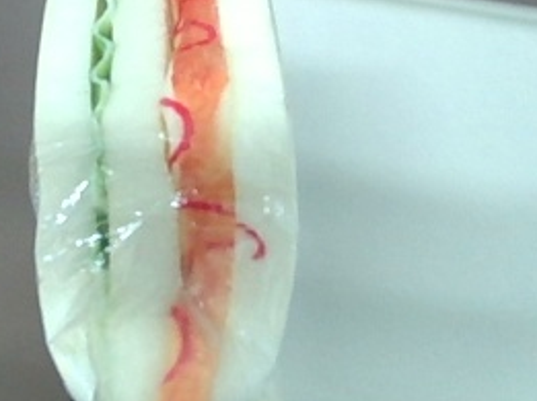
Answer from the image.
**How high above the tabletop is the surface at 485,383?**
0.0 centimetres

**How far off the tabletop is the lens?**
38.8 centimetres

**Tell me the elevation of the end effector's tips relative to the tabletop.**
23.4 centimetres

